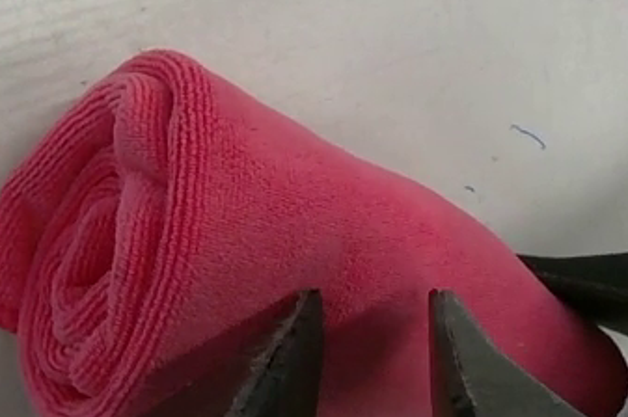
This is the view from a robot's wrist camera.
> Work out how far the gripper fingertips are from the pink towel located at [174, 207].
4.5 cm
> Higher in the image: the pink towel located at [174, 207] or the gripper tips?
the pink towel located at [174, 207]
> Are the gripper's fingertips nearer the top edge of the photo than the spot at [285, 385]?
yes
